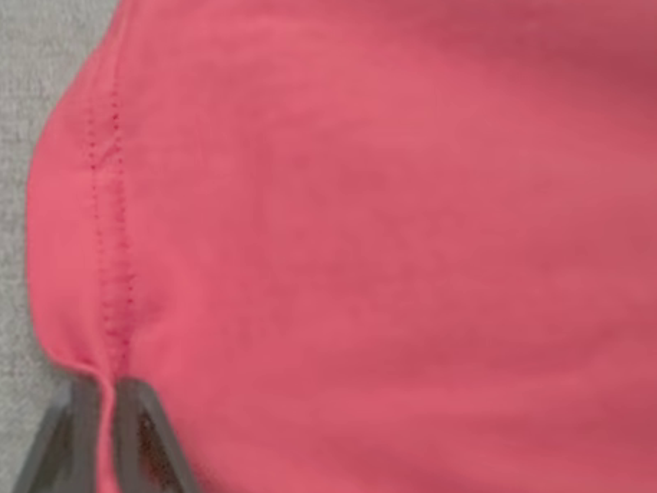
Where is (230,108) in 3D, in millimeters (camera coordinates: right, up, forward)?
(-18, 26, 138)

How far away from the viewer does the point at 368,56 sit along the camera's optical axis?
0.155 m

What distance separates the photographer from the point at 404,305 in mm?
114

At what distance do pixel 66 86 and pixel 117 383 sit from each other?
83mm

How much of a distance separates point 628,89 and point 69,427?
124 millimetres

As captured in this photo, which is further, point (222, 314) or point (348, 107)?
point (348, 107)

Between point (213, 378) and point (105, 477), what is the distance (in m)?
0.028

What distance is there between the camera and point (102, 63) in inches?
5.68

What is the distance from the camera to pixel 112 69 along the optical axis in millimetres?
142

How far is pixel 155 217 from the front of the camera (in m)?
0.120

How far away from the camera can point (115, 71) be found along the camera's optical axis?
142 mm

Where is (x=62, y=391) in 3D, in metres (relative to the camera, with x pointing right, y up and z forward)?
(-0.036, -0.020, 0.093)

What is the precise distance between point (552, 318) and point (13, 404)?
7.9 centimetres

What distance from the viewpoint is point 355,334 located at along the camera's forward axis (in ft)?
0.359

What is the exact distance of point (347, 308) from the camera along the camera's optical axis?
0.369 feet

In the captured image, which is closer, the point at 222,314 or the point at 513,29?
the point at 222,314

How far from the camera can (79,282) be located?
4.18 inches

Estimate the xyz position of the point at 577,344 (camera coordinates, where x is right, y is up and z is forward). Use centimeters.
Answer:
(3.4, -1.4, 11.4)

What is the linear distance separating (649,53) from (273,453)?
11.1cm
